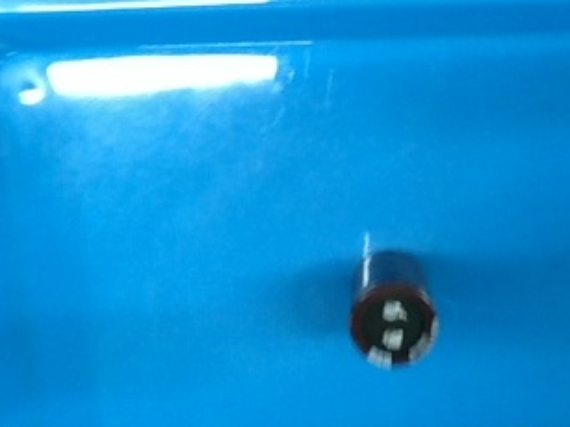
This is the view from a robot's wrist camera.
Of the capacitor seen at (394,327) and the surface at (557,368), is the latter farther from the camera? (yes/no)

Yes

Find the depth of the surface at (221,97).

Roughly 0.270 m from the viewpoint.

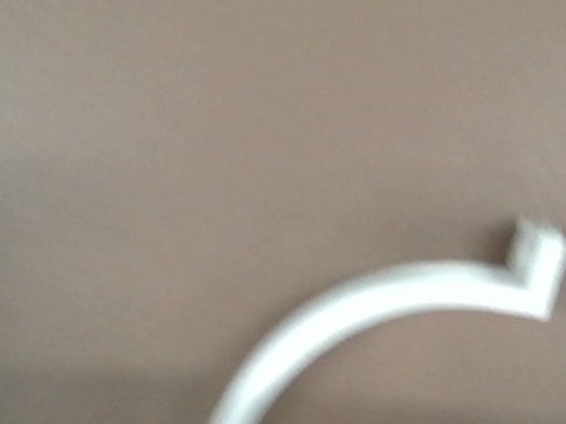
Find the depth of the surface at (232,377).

Roughly 0.252 m from the viewpoint.

